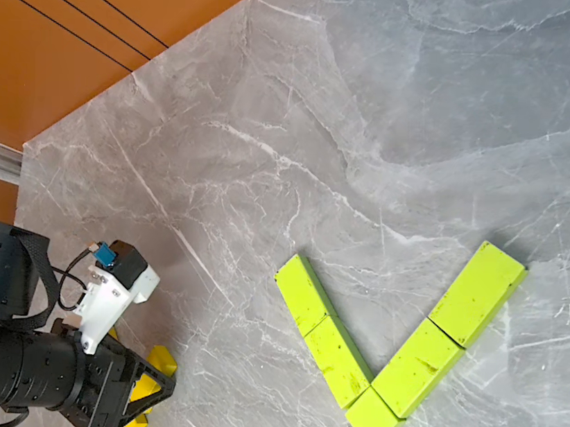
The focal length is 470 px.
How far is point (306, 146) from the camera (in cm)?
43.2
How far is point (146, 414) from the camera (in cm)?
49.8
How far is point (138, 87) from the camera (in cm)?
62.7
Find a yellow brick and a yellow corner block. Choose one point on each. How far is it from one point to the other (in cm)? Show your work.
Yellow brick: pixel (335, 352), depth ≈ 35.6 cm
Yellow corner block: pixel (428, 355), depth ≈ 31.2 cm
Offset in the image plane ≈ 5.7 cm
Depth offset = 35.6 − 31.2 = 4.4 cm
Distance = √(offset in the image plane² + depth offset²) = √(5.7² + 4.4²) = 7.2 cm
